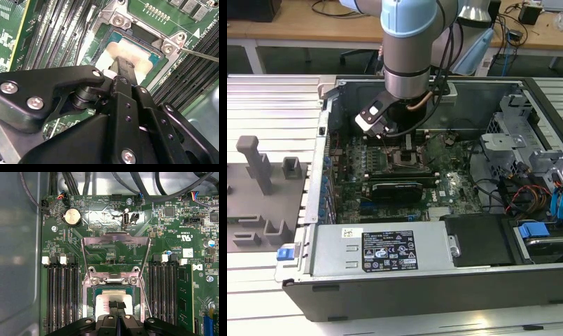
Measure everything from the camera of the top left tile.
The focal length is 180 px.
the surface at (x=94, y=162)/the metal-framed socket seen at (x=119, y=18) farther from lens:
the metal-framed socket seen at (x=119, y=18)
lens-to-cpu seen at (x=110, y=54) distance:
5.9 inches
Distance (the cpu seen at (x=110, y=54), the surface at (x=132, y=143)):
3.6 inches
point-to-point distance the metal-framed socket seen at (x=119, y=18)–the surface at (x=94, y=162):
4.1 inches
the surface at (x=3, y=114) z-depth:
2.5 inches
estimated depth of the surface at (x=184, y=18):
5.4 inches
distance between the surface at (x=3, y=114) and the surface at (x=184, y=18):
5.3 inches
